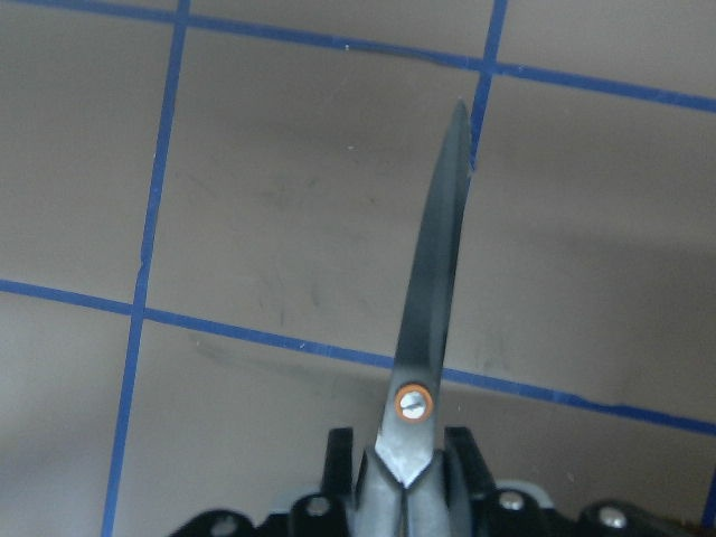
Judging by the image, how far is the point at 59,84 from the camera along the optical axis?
416mm

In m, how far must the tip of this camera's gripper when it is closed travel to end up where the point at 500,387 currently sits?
0.266

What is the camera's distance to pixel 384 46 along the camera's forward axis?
393mm

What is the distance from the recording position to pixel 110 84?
1.353 feet

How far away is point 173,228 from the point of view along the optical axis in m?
0.417

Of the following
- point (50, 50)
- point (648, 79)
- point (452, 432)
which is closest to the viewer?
point (452, 432)

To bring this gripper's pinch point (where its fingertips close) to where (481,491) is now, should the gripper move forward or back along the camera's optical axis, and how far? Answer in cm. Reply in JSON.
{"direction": "back", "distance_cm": 4.1}

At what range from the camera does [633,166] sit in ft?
1.265

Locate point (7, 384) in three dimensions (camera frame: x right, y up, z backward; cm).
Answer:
(-30.0, -9.7, -44.0)

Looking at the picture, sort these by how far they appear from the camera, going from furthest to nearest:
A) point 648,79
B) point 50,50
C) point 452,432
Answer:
point 50,50 > point 648,79 > point 452,432

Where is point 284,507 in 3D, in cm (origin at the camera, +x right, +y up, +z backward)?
(-6.2, -19.6, -43.0)

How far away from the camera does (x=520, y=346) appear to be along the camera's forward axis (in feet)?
1.320

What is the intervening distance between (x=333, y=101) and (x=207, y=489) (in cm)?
33.2

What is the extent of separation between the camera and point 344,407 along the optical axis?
418 millimetres

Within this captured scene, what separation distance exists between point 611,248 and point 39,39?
0.478 meters

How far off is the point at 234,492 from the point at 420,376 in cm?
34.2

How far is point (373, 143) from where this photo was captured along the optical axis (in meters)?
0.400

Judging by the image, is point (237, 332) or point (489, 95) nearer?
point (489, 95)

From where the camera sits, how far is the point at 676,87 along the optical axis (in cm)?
37.9

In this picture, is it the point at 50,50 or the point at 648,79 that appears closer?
the point at 648,79

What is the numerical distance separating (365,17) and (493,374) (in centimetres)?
29.1

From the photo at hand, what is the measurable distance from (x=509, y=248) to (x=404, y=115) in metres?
0.130

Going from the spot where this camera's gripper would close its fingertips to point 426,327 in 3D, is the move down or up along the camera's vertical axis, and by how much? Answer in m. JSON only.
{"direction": "up", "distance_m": 0.041}

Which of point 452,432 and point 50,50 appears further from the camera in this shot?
point 50,50

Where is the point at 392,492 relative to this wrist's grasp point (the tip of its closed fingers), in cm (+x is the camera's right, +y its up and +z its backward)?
(-0.3, -0.4, 1.7)

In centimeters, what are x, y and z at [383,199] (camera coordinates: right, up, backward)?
(1.8, 5.5, -40.2)

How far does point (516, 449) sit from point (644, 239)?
7.41 inches
